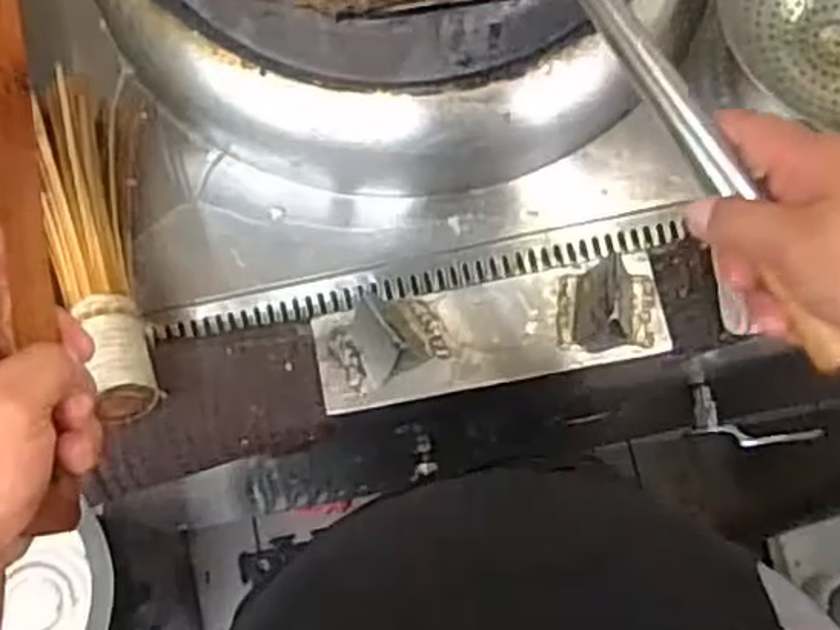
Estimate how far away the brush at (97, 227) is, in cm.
67.8
